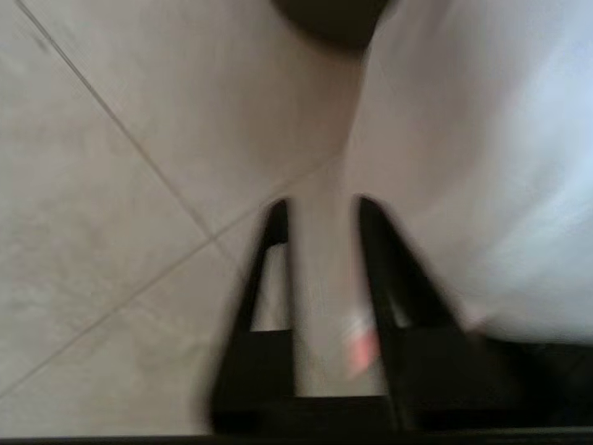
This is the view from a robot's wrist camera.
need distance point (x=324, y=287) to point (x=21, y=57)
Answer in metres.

0.315 m

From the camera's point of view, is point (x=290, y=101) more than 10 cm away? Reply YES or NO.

YES

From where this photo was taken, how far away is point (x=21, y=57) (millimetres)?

282 mm

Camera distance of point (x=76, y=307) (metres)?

0.342 m

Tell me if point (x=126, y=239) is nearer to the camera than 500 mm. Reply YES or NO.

YES

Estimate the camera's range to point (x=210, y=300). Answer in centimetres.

37.4 cm

